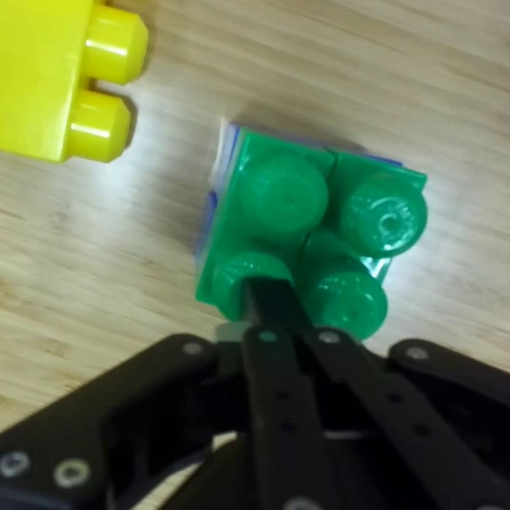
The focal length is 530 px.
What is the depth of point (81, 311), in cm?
26.1
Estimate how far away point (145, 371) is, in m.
0.111
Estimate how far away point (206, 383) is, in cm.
11.8
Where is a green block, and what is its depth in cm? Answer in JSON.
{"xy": [321, 209], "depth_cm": 16.1}
